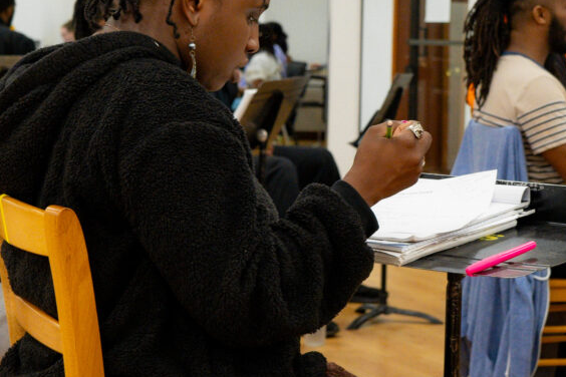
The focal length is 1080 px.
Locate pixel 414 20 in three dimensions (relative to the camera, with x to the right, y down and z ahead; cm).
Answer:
(89, -113, 716)

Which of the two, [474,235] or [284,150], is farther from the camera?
[284,150]

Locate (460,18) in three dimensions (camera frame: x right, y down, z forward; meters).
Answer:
(1.16, -1.12, 7.00)

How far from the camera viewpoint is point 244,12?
140 centimetres

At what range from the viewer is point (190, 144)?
1165mm

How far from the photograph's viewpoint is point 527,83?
9.83 feet

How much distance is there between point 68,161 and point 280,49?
5.05 metres

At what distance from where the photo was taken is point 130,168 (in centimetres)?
117

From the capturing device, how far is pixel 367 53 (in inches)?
323

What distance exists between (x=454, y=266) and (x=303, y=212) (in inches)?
10.5

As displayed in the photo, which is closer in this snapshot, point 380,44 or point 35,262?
point 35,262

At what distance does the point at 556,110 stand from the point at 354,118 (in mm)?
3390

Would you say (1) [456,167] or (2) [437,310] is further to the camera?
(2) [437,310]

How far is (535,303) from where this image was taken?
116 inches

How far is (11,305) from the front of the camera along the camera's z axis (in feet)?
4.88

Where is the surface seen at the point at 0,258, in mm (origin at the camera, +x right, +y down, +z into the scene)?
(-409, 101, 1584)

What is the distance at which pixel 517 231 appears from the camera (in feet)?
5.63

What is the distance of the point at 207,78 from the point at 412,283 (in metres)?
3.83

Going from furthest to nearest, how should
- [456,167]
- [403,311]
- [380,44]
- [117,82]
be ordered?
1. [380,44]
2. [403,311]
3. [456,167]
4. [117,82]

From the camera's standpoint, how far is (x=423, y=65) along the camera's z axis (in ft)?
23.6

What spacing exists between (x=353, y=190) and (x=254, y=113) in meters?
2.59

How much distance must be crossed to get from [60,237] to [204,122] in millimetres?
198

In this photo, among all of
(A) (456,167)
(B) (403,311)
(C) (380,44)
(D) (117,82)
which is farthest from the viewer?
(C) (380,44)
